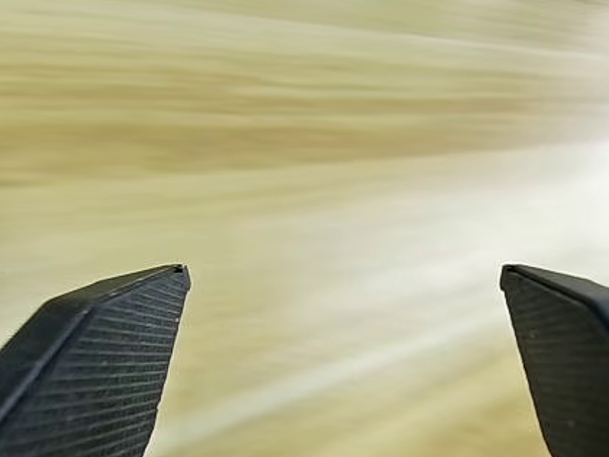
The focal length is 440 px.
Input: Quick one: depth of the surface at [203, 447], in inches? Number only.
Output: 4.4
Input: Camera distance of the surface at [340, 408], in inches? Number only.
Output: 5.0
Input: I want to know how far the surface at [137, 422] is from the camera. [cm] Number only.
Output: 8.2
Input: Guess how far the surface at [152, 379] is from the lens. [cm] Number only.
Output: 8.9
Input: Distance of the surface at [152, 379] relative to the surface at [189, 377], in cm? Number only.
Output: 3.3
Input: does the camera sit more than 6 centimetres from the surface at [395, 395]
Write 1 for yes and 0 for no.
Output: 1
